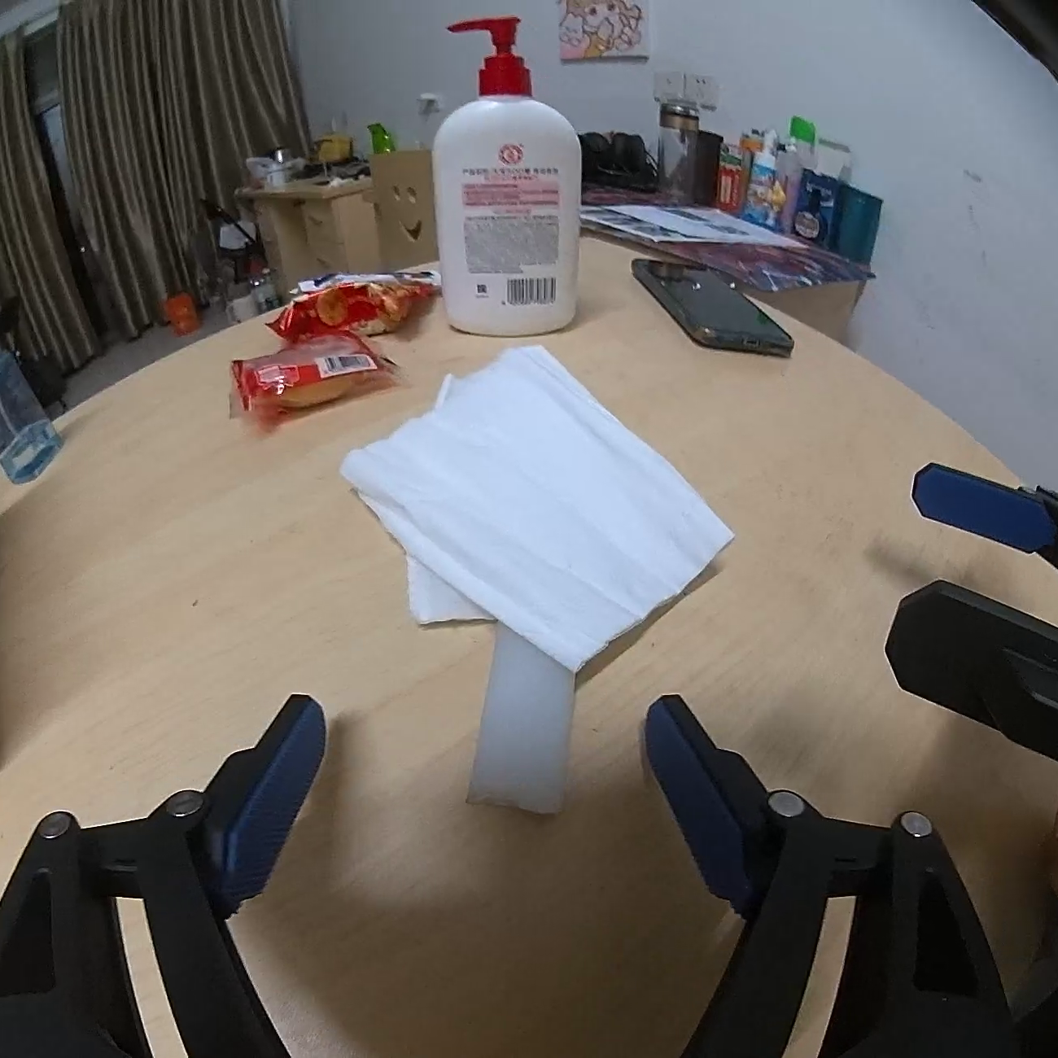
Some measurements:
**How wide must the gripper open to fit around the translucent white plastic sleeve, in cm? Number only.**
2.2

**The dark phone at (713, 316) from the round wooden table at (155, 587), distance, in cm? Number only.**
34.1

